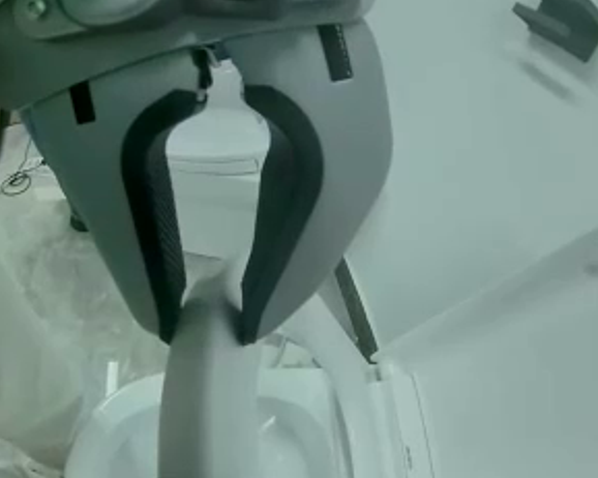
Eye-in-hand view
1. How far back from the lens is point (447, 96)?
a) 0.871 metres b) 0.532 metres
a
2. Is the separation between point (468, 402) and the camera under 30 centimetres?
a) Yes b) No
b
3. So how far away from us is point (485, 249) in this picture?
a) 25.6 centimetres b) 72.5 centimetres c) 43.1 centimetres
b
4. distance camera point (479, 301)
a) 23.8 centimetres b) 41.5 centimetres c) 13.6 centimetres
b
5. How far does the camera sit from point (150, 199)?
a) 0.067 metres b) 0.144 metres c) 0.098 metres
c
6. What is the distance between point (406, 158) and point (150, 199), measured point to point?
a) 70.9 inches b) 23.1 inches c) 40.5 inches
c
